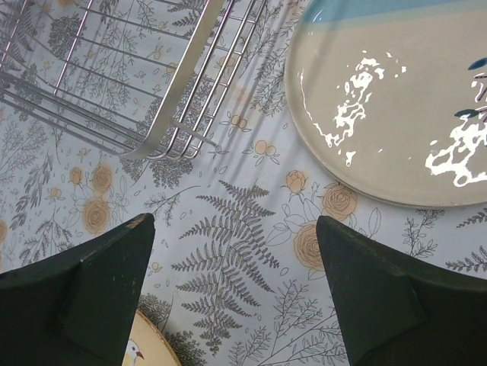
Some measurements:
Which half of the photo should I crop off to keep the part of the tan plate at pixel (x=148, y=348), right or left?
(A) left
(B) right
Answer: (B) right
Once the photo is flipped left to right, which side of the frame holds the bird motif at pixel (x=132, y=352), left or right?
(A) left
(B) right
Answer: (B) right
